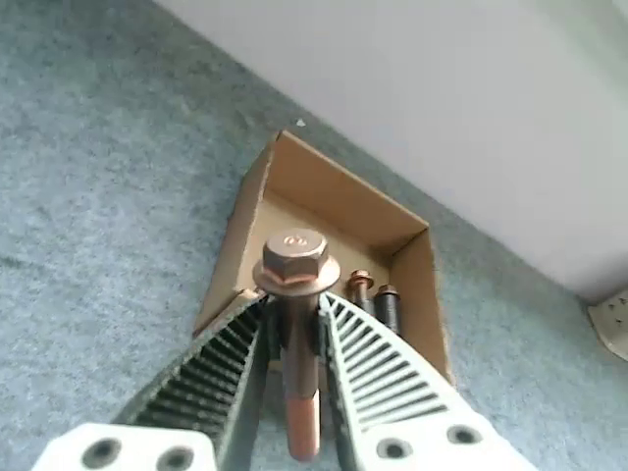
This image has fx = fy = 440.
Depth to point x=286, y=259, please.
103 millimetres from the camera.
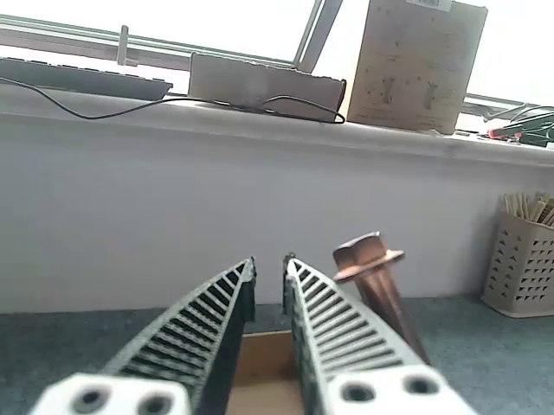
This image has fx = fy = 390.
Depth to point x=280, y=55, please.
897 millimetres from the camera.
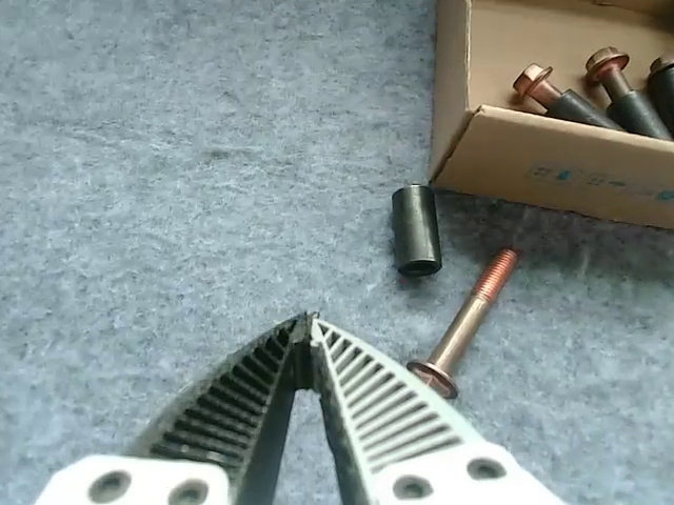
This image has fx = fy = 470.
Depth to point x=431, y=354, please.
180 millimetres from the camera.
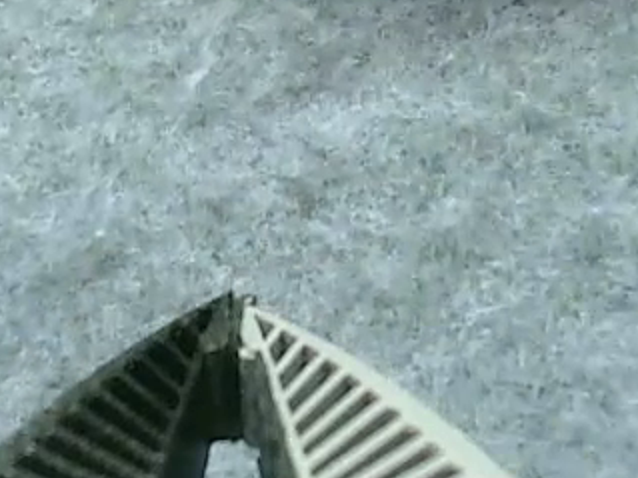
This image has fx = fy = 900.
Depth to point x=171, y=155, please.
160 millimetres from the camera.
